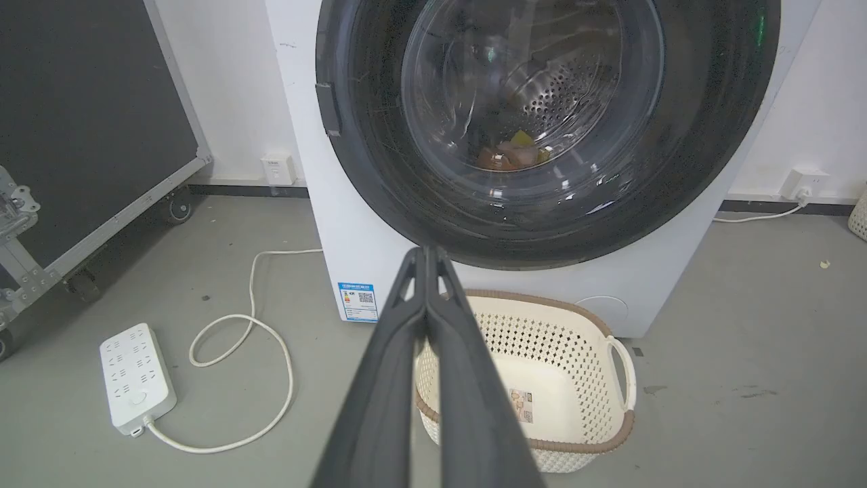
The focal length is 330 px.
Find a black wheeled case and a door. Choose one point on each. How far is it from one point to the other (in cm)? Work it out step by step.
Black wheeled case: pixel (88, 135), depth ~ 72.5 cm
Door: pixel (380, 170), depth ~ 45.0 cm
Gap in the image plane ~ 73.7 cm
Depth gap = 72.5 - 45.0 = 27.5 cm
Distance = sqrt(gap in the image plane**2 + depth gap**2) = sqrt(73.7**2 + 27.5**2) = 78.7 cm
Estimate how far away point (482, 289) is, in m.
0.605
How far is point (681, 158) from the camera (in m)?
0.393
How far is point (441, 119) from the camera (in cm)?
46.6
